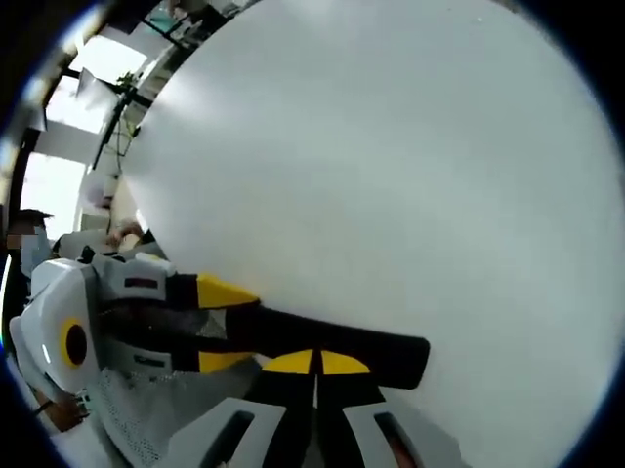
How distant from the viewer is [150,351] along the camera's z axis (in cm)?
10.1

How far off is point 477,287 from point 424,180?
3.15 inches

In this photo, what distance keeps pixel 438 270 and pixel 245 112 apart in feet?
0.784

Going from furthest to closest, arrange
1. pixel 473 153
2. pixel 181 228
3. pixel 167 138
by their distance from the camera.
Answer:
pixel 167 138, pixel 181 228, pixel 473 153

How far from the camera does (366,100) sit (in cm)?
13.6

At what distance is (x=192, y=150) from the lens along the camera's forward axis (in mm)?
213

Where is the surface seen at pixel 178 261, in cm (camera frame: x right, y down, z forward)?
(-15.6, 1.1, 20.3)

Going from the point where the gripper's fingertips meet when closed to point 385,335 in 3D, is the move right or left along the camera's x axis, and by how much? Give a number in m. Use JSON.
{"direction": "right", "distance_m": 0.031}

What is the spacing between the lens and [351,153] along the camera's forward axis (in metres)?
0.139

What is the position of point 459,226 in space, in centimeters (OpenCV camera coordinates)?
(9.5, -1.7, 11.0)

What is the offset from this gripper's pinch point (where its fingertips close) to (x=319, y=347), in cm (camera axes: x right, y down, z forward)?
(-0.7, 0.5, -0.7)

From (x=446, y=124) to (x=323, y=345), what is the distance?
7.30 inches

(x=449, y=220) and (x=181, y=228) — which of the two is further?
(x=181, y=228)

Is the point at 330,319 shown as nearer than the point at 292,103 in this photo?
Yes

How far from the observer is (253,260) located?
16.3cm

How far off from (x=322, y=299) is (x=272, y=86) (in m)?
0.229

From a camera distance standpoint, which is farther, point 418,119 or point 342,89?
point 342,89

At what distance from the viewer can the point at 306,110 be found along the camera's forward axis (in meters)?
0.156

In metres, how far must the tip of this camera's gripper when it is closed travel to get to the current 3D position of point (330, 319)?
0.014

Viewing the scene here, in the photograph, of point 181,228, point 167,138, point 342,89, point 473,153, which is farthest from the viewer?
point 167,138

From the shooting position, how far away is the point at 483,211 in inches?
4.06

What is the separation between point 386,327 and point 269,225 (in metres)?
0.114

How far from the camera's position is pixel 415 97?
0.121m

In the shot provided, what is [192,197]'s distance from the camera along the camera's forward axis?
7.88 inches

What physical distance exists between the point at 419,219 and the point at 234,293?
0.134 metres

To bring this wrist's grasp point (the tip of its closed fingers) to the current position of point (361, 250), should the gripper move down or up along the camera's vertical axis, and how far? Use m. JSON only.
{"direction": "up", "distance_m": 0.057}

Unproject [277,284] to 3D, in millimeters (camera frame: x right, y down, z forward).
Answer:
(-27, 24, 154)
